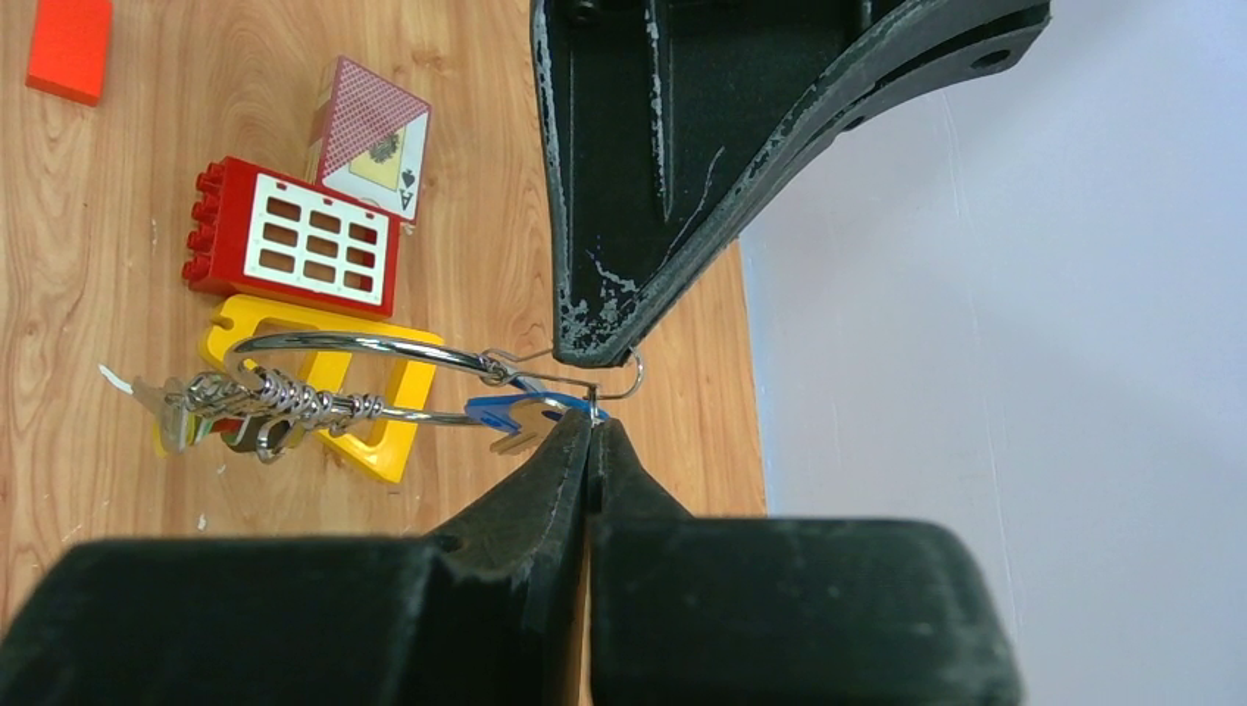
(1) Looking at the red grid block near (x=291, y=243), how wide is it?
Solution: Roughly 6.5 cm.
